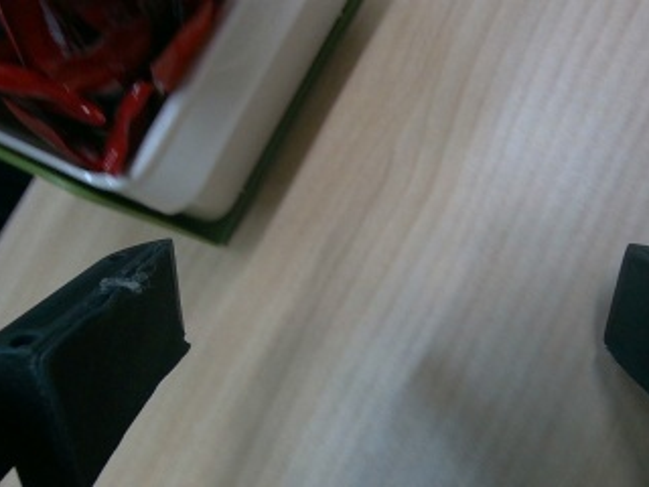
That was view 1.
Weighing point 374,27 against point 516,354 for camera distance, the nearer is point 516,354.
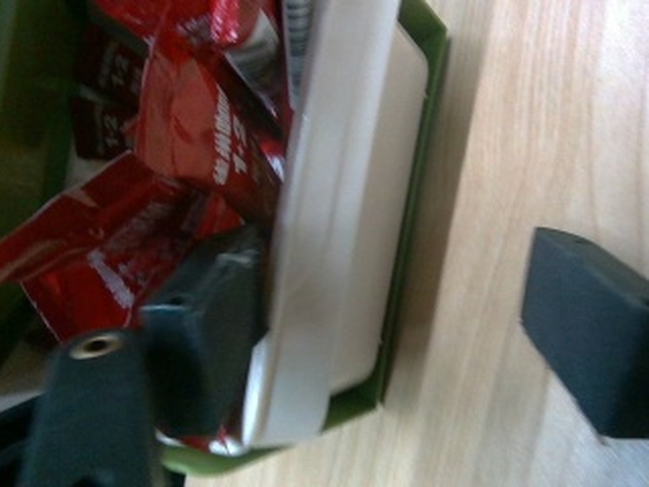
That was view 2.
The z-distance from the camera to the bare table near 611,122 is 0.096 m.
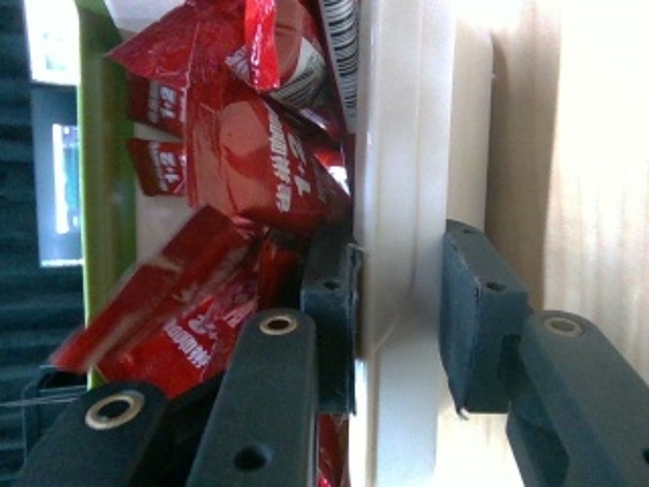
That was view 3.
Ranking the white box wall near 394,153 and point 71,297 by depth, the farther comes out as point 71,297.
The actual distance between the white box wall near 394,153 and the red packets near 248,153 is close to 0.031 m.
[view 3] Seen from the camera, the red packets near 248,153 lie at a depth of 0.096 m.
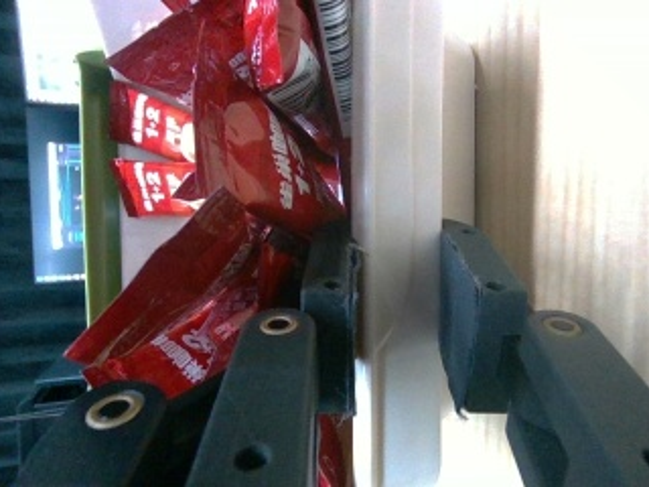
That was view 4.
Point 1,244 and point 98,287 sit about 2.005 m from each other.
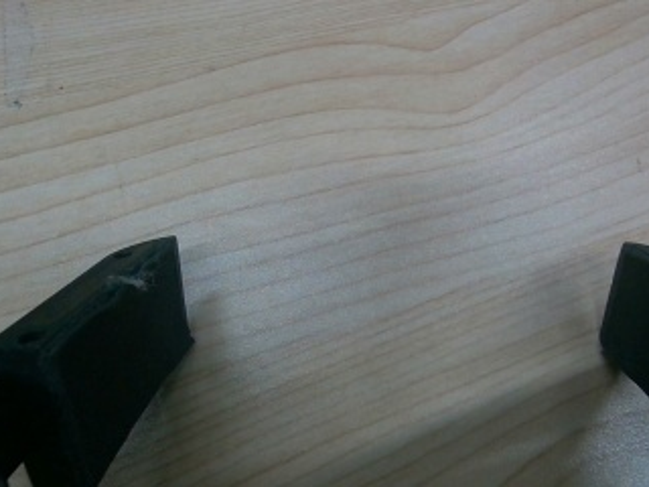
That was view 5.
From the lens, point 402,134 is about 0.117 m away.
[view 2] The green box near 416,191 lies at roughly 0.161 m from the camera.
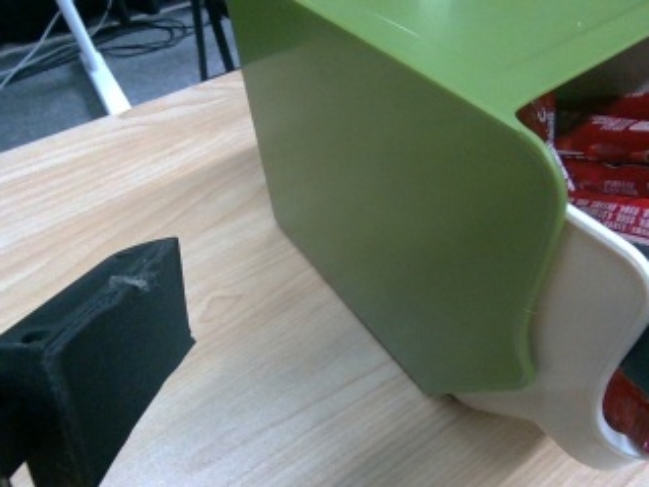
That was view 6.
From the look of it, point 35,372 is 0.058 m from the camera.
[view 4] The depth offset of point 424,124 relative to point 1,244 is -1.725 m.
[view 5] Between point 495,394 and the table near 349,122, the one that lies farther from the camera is the table near 349,122.
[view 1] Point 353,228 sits 0.152 m from the camera.
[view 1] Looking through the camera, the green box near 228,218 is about 0.187 m away.
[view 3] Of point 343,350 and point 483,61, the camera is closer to point 343,350.
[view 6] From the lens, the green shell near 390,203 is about 0.122 m away.
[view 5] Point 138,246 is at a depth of 0.084 m.
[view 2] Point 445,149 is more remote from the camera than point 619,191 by 0.057 m.
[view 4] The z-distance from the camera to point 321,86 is 0.100 m.
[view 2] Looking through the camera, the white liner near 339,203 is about 0.095 m away.
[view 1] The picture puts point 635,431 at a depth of 0.086 m.
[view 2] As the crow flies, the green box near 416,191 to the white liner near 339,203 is 0.073 m.
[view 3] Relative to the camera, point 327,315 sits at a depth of 0.078 m.
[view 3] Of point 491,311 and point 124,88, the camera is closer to point 491,311.
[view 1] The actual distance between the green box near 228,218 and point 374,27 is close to 0.102 m.
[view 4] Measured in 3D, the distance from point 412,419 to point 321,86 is 0.077 m.
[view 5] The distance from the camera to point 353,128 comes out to 0.118 m.
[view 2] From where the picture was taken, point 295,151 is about 0.091 m away.
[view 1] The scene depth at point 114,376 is 0.070 m.
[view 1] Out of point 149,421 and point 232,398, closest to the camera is point 232,398.
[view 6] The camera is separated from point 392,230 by 0.130 m.
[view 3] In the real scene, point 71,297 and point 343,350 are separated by 2.074 m, point to point.
